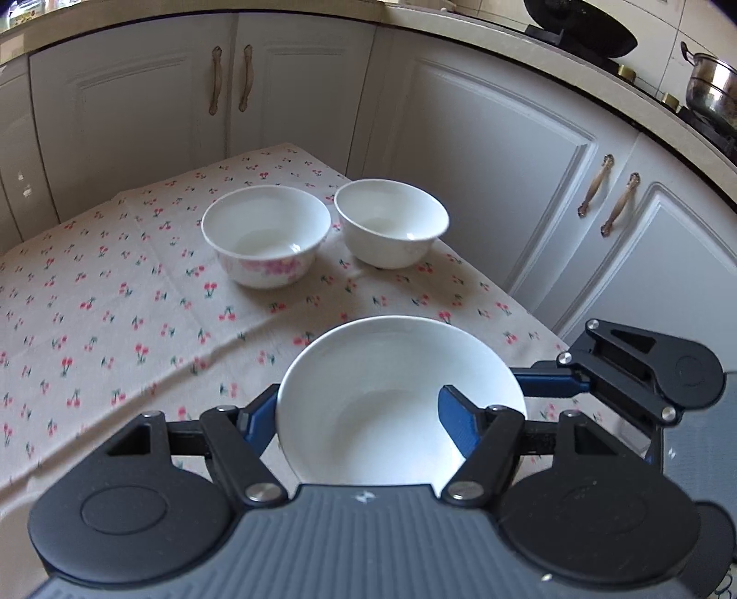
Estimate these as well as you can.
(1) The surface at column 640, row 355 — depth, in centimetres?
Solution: 12.3 centimetres
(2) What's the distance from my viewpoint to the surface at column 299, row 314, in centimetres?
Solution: 28.0 centimetres
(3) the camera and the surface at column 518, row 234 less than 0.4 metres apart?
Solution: no
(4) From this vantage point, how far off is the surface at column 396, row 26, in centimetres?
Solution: 60.3 centimetres
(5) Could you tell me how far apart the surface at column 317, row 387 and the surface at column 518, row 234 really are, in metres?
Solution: 0.674 metres
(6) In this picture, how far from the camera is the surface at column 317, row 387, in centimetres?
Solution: 14.9 centimetres
